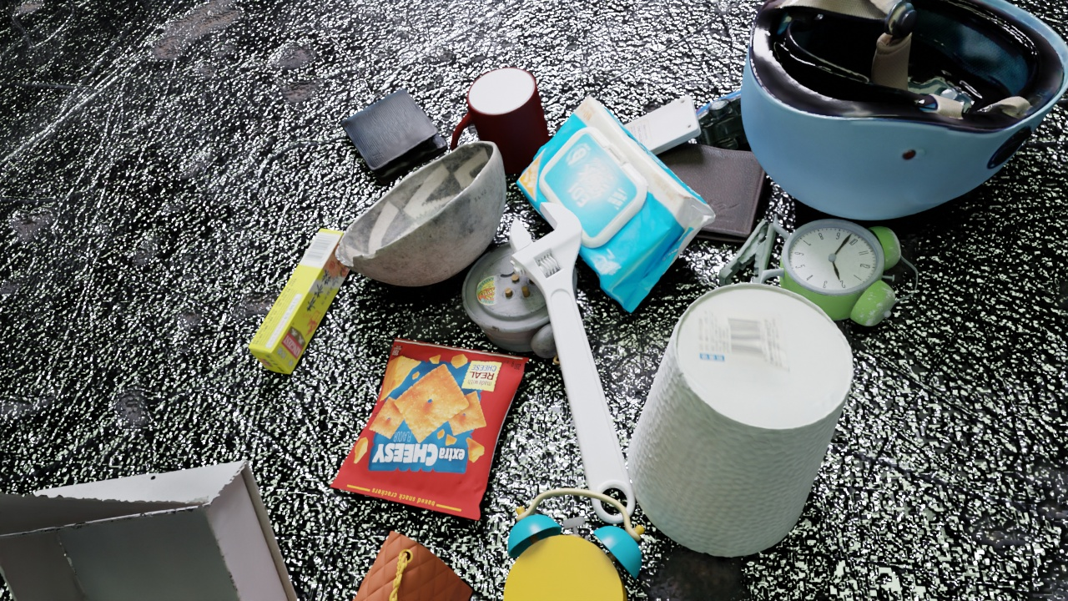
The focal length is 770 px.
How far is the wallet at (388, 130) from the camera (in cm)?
87.5
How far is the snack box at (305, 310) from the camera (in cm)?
74.8
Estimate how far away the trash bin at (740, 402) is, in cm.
51.3
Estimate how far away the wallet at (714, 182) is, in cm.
73.4
